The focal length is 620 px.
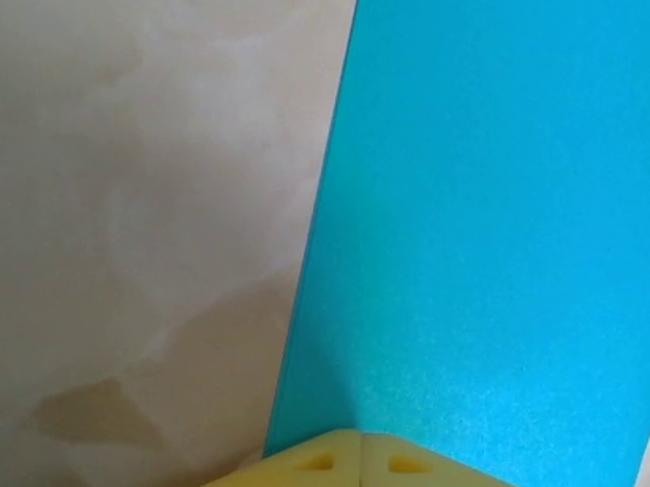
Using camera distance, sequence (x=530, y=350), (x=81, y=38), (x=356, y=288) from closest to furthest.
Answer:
(x=81, y=38) < (x=356, y=288) < (x=530, y=350)

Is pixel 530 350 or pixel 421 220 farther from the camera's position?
pixel 530 350

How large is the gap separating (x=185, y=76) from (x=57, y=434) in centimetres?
4.1

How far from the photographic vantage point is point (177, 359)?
2.97 inches

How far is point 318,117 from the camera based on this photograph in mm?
78

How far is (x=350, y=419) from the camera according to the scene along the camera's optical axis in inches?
3.66

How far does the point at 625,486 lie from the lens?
0.150 m

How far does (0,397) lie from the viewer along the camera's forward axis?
65mm

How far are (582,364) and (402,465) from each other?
0.204 feet

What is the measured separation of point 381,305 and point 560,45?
0.053 meters

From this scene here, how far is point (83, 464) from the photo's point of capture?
0.072 metres

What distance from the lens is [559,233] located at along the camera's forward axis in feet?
0.365

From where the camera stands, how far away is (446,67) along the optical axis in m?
0.088

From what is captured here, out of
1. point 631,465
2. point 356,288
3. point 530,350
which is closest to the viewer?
point 356,288

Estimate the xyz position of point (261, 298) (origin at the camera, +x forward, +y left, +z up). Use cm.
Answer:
(8.0, 0.8, -0.7)

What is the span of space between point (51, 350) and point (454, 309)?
60mm

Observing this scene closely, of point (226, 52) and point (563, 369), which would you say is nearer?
point (226, 52)

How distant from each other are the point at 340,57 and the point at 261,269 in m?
0.028

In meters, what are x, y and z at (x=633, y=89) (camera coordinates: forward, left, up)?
(0.114, -0.059, 0.029)

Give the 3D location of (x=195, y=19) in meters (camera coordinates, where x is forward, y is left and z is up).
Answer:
(0.067, 0.014, 0.024)

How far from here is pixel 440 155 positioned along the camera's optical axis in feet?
0.298

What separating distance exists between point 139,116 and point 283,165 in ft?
0.061

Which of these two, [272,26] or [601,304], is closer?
[272,26]
